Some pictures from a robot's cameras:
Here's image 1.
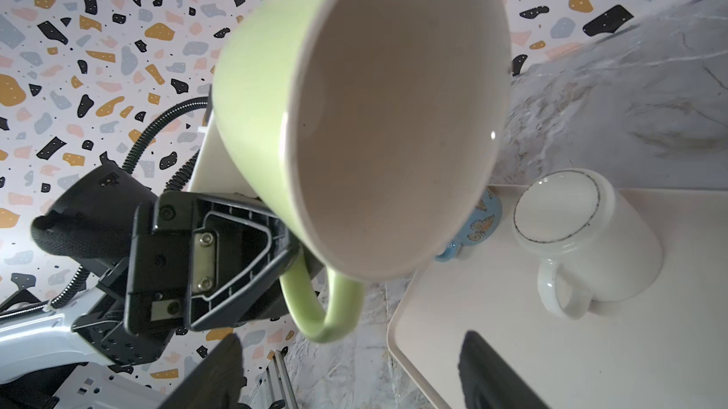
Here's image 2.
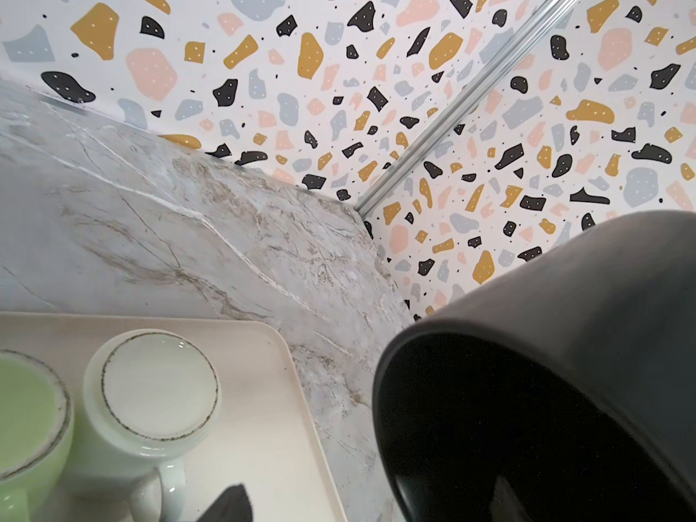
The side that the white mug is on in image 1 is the right.
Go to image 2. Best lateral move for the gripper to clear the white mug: right.
